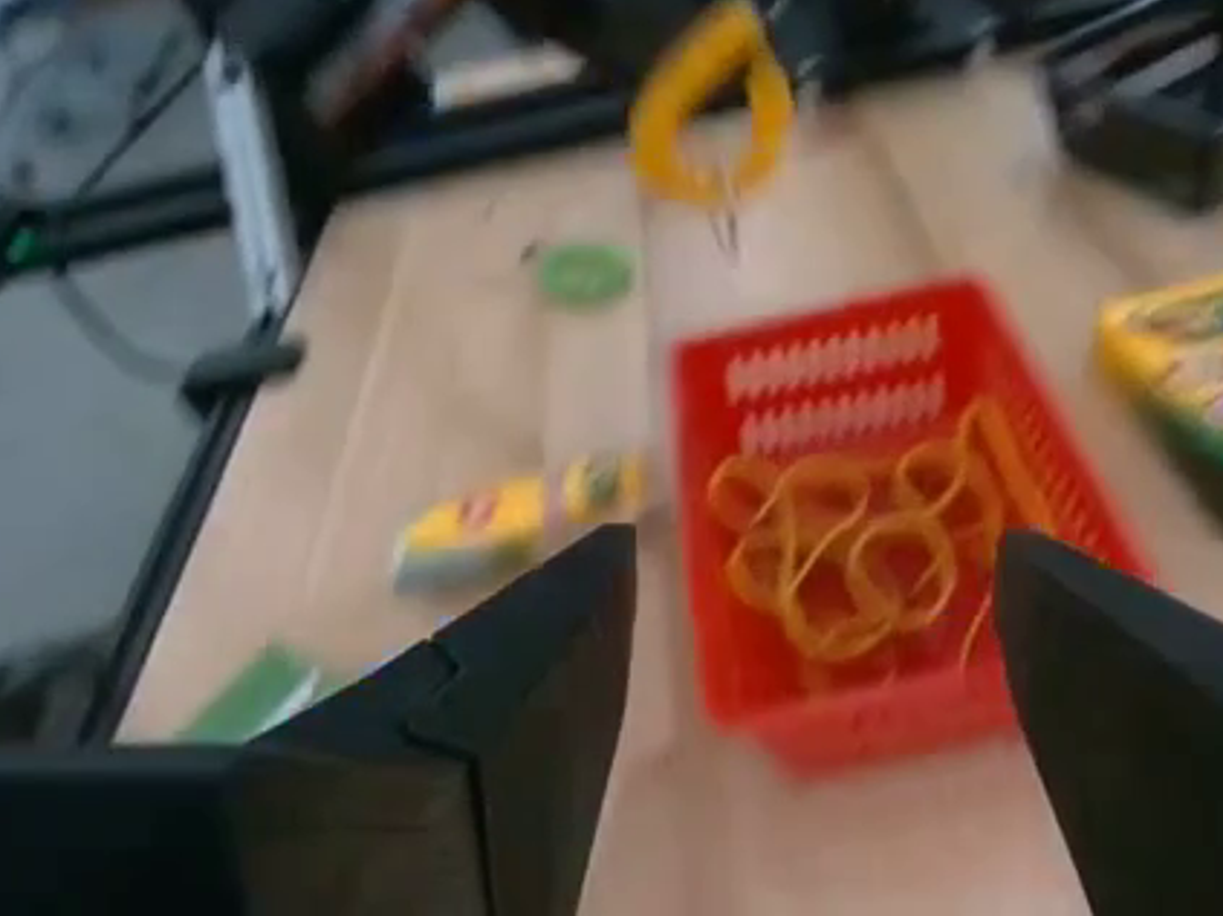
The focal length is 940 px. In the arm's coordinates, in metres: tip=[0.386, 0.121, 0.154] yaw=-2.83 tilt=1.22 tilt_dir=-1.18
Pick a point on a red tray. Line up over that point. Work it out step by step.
Red tray: at (857, 377)
Going straight down, the gripper lands: below the image
Offset right in the image ≈ 0.004 m
Offset up in the image ≈ 0.198 m
Image right, in the arm's axes = (cos(yaw), sin(yaw)) = (cos(-2.83), sin(-2.83)) = (-0.952, -0.307)
Image up, in the arm's axes = (-sin(yaw), cos(yaw)) = (0.307, -0.952)
Move = offset right · image right + offset up · image up = 0.004 · (-0.952, -0.307) + 0.198 · (0.307, -0.952) = (0.057, -0.190) m
Goal = tip + move = (0.386, 0.121) + (0.057, -0.190) = (0.443, -0.069) m
Length of the move = √(0.057² + (-0.190)²) = 0.198 m
Lined up before the move (within 0.02 m)? 0.198 ≥ 0.02, so no
